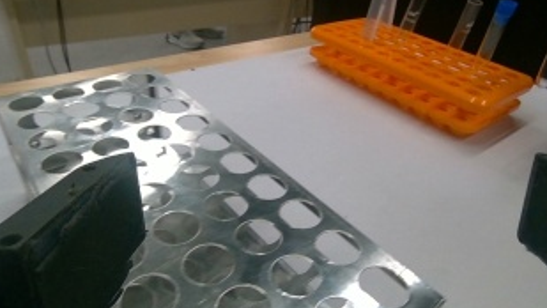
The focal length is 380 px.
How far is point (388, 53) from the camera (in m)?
0.441
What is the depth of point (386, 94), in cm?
44.0
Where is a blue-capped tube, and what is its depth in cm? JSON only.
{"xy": [507, 4], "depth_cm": 35.5}
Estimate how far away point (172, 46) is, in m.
2.224
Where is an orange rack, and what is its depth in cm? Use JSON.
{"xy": [455, 89], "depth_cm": 37.6}
